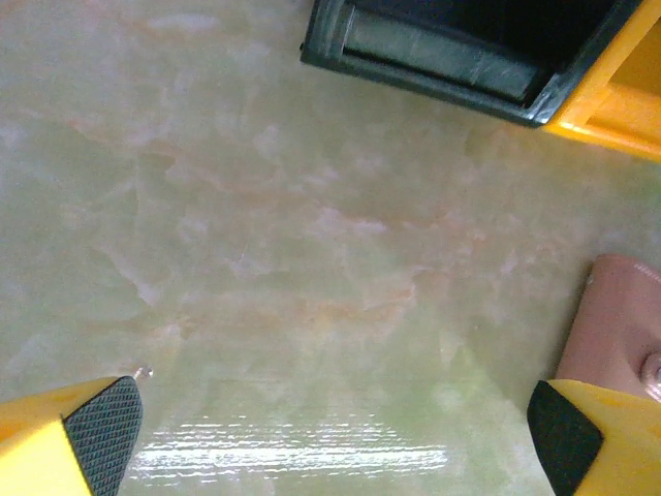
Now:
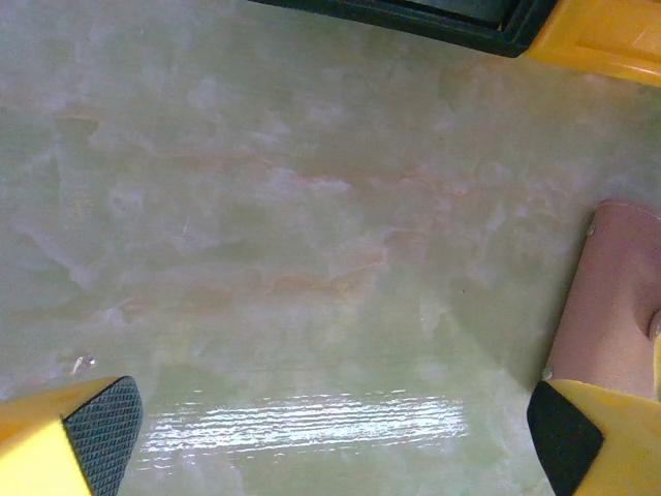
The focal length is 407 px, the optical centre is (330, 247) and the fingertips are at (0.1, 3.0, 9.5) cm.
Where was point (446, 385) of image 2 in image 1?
[459, 412]
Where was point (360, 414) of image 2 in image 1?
[383, 434]
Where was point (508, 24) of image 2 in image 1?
[532, 103]
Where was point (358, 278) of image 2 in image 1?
[388, 310]
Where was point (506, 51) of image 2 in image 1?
[528, 123]
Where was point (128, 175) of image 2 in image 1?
[196, 206]
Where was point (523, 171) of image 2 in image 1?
[533, 223]
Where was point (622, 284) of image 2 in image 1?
[617, 329]
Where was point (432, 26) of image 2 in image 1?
[464, 97]
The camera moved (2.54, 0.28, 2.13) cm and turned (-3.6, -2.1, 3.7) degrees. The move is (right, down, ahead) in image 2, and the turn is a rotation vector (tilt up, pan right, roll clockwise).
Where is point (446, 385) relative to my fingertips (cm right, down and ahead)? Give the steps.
In image 1: (459, 412)
Lens distortion: small
Without the rotation = (459, 412) rotated by (3.6, 2.1, -3.7) degrees = (482, 376)
Disparity in x = 482 − 446 = 36 px
Pixels from centre = 482 − 330 = 152 px
Depth = (focal length × move right − pixels from centre × move ahead) / disparity = (407 × 2.54 − 152 × 2.13) / 36 = (1033.78 − 323.76) / 36 = 710.02 / 36 = 19.7 cm
Right of the camera = (x − centre x) × depth / focal length = (446 − 330) × 19.7 / 407 = 5.6 cm
Down from the camera = (y − centre y) × depth / focal length = (385 − 247) × 19.7 / 407 = 6.7 cm
Offset = (right, down, depth) − fingertips = (5.6, 6.7, 19.7) − (0.1, 3.0, 9.5) = (5.5, 3.7, 10.2) cm
Between the fingers? no
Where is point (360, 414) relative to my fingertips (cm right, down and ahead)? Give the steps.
In image 1: (383, 434)
Lens distortion: small
Without the rotation = (383, 434) rotated by (3.6, 2.1, -3.7) degrees = (408, 401)
Disparity in x = 408 − 360 = 48 px
Pixels from centre = 408 − 330 = 78 px
Depth = (focal length × move right − pixels from centre × move ahead) / disparity = (407 × 2.54 − 78 × 2.13) / 48 = (1033.78 − 166.14) / 48 = 867.64 / 48 = 18.1 cm
Right of the camera = (x − centre x) × depth / focal length = (360 − 330) × 18.1 / 407 = 1.3 cm
Down from the camera = (y − centre y) × depth / focal length = (414 − 247) × 18.1 / 407 = 7.4 cm
Offset = (right, down, depth) − fingertips = (1.3, 7.4, 18.1) − (0.1, 3.0, 9.5) = (1.2, 4.4, 8.6) cm
Between the fingers? no
